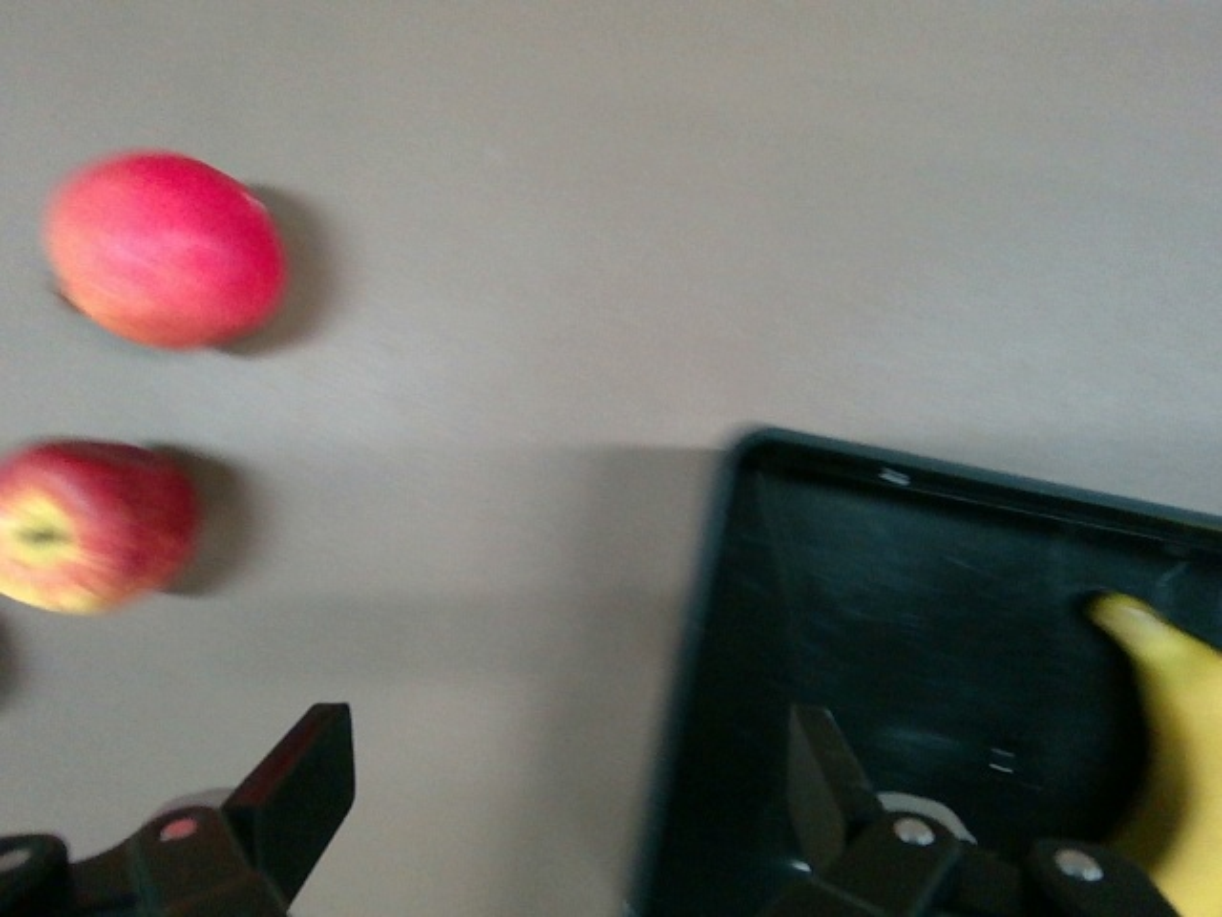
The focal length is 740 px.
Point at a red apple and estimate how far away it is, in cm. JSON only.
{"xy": [100, 516], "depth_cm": 27.9}
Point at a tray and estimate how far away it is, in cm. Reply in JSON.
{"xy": [898, 591], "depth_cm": 32.3}
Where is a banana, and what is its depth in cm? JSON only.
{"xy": [1169, 835], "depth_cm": 29.4}
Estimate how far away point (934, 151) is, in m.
0.31
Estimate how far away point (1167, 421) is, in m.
0.31
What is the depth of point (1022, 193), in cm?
31.1
